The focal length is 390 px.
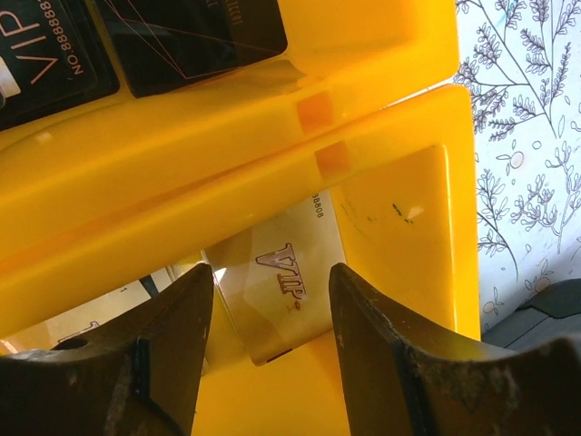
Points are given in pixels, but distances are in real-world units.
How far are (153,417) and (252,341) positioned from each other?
3.98 inches

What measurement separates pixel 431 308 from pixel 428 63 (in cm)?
7.3

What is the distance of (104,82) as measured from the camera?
0.398 feet

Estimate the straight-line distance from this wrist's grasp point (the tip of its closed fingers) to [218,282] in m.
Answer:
0.03

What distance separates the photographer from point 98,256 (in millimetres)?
65

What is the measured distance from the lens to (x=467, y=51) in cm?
17.5

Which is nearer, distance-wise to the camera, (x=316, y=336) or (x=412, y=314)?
(x=412, y=314)

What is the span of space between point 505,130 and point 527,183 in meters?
0.04

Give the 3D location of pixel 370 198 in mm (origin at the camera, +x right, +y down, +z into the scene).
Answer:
(25, -6, 125)

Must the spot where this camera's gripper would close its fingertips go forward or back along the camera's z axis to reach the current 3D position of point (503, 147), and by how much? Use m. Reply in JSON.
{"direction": "forward", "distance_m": 0.052}

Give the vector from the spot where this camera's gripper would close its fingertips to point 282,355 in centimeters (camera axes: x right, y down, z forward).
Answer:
(0.4, 4.3, 3.1)

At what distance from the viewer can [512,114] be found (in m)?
0.20

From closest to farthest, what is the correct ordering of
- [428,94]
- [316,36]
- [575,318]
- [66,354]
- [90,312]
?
[66,354] < [428,94] < [316,36] < [90,312] < [575,318]

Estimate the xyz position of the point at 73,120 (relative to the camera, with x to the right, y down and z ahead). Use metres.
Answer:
(-0.067, -0.030, 0.118)

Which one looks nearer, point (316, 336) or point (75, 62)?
point (75, 62)

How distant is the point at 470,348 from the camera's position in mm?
70

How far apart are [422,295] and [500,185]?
11.7 cm

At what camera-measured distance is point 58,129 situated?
113 millimetres

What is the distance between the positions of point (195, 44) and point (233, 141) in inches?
2.74

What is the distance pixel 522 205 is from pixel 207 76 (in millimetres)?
184

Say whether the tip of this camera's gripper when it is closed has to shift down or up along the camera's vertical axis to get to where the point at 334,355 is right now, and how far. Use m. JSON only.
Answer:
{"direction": "down", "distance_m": 0.042}

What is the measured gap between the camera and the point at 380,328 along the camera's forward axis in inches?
3.34

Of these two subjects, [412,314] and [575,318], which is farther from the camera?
[575,318]

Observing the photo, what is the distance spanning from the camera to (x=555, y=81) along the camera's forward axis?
0.20 metres

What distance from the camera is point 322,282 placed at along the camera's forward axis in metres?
0.18

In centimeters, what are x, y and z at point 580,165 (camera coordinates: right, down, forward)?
(16.3, -2.9, 22.7)

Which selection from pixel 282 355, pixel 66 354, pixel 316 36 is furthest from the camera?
pixel 282 355
